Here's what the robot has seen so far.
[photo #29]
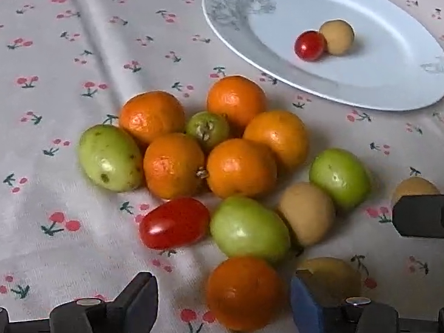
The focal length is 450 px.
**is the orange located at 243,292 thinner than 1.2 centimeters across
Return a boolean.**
False

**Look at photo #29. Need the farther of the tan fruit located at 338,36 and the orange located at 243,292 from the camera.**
The tan fruit.

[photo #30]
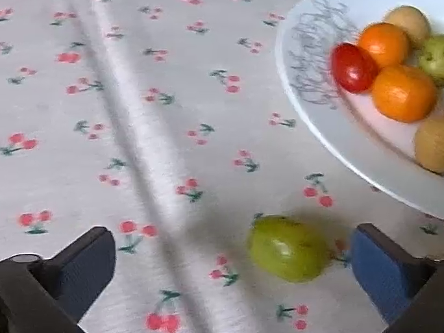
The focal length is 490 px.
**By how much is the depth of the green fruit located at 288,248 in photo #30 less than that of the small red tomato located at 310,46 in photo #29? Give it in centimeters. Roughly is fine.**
13 centimeters.

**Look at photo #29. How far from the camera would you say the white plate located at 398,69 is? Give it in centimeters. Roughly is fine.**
33 centimeters.

